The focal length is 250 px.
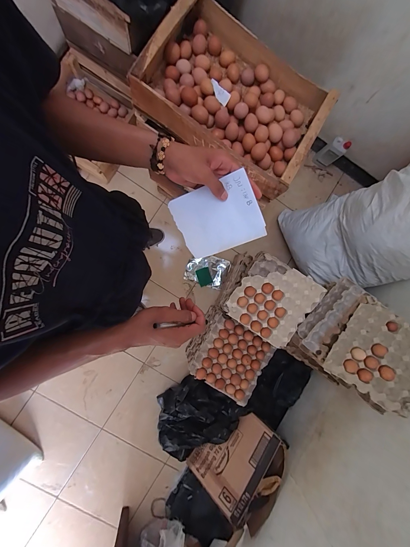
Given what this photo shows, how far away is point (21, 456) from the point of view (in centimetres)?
109.0

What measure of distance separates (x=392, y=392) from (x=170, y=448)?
1.047 m

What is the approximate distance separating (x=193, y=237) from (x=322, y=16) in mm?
1138

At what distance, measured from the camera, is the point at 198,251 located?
406 mm

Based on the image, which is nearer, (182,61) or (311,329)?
(182,61)

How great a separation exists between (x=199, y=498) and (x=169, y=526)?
0.622ft

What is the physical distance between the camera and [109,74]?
1.189 metres

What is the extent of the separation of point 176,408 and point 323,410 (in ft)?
2.274

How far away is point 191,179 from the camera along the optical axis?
1.221 feet

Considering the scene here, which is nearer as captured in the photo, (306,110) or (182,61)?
(182,61)

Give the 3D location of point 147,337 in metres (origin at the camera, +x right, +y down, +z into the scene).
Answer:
(-0.089, 0.100, 0.385)

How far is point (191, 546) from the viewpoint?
119.7cm

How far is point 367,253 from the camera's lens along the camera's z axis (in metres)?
1.049

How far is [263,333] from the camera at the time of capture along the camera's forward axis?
994mm

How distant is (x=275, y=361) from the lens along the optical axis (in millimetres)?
1391

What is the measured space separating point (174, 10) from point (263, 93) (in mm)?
328

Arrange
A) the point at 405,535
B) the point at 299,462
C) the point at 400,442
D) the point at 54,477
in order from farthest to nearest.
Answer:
the point at 54,477 > the point at 299,462 > the point at 400,442 > the point at 405,535

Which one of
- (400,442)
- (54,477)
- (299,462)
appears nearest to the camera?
(400,442)

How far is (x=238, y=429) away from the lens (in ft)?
4.010

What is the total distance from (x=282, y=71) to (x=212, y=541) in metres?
1.989

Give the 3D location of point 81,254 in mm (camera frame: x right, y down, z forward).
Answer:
(-166, -25, 334)

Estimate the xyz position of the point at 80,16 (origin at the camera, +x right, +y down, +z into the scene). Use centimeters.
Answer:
(-50.3, -103.3, 99.8)

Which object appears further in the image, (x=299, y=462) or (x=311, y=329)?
(x=299, y=462)
